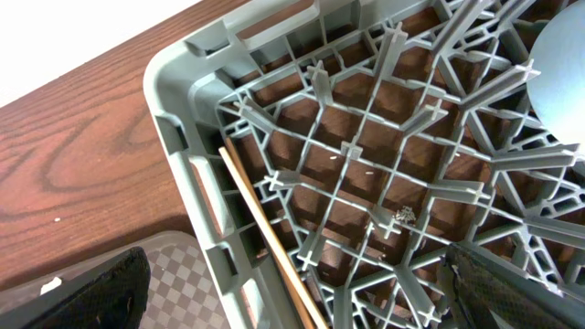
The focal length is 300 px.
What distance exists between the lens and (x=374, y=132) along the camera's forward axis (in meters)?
0.269

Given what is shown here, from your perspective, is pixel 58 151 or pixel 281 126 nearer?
pixel 281 126

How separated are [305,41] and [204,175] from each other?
0.474 feet

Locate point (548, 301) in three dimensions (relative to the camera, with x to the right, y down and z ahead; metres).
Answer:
(0.054, 0.029, 0.061)

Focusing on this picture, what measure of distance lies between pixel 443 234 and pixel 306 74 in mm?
185

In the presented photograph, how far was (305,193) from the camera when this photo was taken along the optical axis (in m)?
0.278

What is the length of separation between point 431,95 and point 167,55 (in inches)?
8.15

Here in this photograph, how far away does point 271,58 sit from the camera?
266 millimetres

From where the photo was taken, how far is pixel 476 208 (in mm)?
249

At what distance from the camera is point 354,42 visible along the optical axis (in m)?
0.268

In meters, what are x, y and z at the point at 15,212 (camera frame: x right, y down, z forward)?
(-0.312, 0.056, 0.335)

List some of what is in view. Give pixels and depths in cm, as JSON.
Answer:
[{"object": "pale blue-grey rounded dish", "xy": [558, 74], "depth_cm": 18.9}, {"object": "chopsticks", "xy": [270, 238], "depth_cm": 21.4}]

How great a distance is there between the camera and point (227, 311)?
181 millimetres

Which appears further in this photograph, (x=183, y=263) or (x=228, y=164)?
(x=183, y=263)

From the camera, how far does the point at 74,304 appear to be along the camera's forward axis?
6.1 cm

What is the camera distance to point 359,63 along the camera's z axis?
10.25 inches

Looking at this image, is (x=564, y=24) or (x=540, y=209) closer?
(x=564, y=24)

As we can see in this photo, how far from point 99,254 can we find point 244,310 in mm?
216
